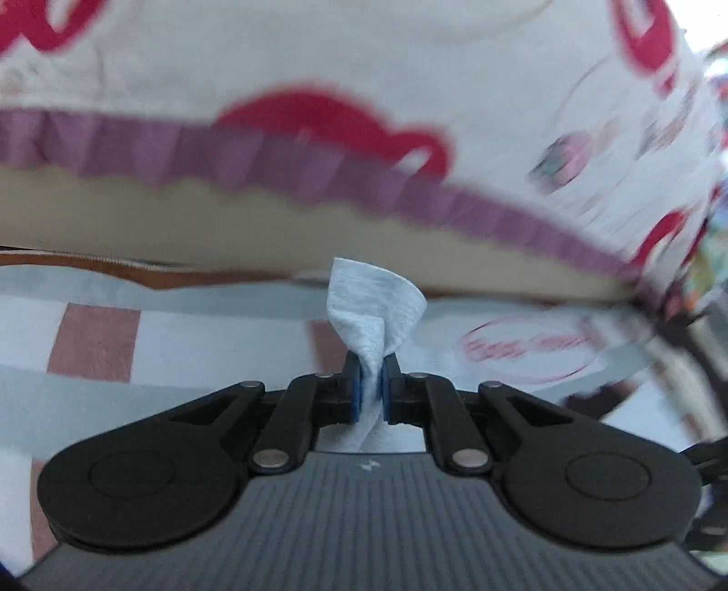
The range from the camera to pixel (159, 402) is seven inches.
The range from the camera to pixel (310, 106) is eight inches.
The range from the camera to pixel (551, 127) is eleven inches.
